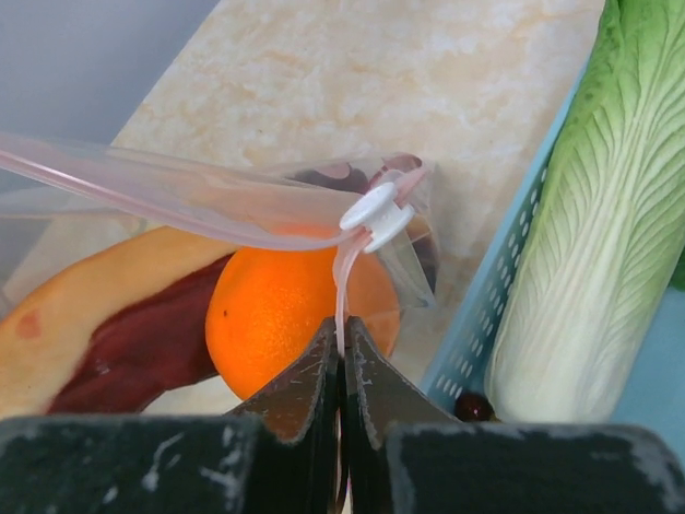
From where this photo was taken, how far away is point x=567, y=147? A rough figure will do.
Approximately 24 cm.
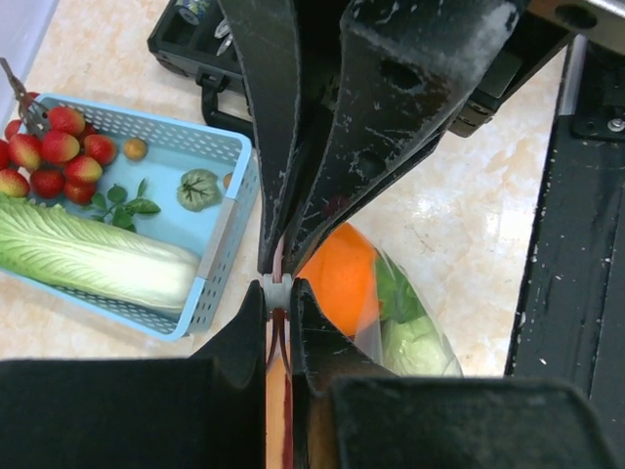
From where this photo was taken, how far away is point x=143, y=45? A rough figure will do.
Approximately 57 cm.
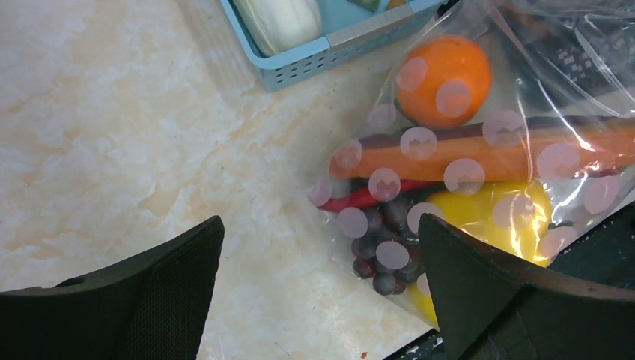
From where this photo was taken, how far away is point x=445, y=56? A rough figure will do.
Approximately 23 cm.
